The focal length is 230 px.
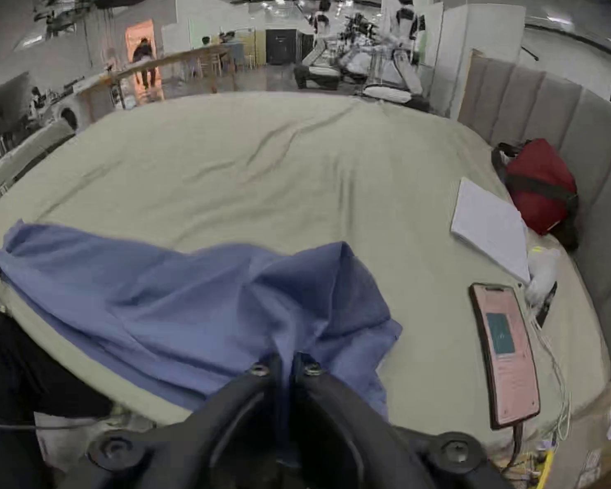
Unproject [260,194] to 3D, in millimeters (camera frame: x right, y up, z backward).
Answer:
(-64, 73, -330)

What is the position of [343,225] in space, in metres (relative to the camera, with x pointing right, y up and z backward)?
(0.047, 0.024, -0.293)

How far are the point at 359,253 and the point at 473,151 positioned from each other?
61.0 cm

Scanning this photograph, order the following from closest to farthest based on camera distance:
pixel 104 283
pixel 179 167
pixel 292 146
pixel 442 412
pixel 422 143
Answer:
pixel 442 412 → pixel 104 283 → pixel 179 167 → pixel 292 146 → pixel 422 143

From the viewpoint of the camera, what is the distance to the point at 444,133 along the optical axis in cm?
63.9

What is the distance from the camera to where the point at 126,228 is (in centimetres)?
27.1

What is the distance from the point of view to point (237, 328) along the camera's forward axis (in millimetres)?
164

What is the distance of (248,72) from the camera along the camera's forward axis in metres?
5.337

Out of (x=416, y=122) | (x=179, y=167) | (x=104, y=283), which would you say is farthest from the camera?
(x=416, y=122)

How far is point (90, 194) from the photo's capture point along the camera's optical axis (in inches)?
13.17

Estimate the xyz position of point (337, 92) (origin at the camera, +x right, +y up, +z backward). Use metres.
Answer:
(0.531, 2.393, -3.185)

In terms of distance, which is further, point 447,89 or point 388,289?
point 447,89

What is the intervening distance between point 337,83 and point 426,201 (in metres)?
3.695

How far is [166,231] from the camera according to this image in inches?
10.63

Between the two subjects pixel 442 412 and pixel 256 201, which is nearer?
pixel 442 412

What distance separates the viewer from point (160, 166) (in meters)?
0.393

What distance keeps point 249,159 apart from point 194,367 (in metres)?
0.363

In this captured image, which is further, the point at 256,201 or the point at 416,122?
the point at 416,122

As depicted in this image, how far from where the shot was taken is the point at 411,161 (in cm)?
44.4

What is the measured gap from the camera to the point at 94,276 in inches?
7.35

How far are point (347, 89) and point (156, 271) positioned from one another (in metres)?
4.227

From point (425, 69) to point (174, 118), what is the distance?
4.118 m

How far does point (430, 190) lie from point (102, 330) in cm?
49.0
